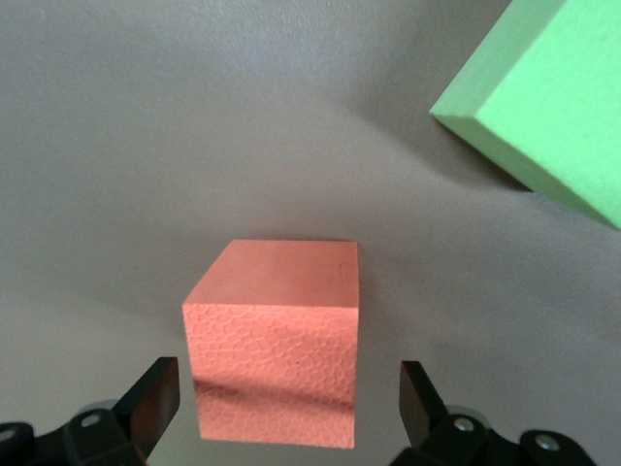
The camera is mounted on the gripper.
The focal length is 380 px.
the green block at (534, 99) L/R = right
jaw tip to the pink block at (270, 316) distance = 6 centimetres
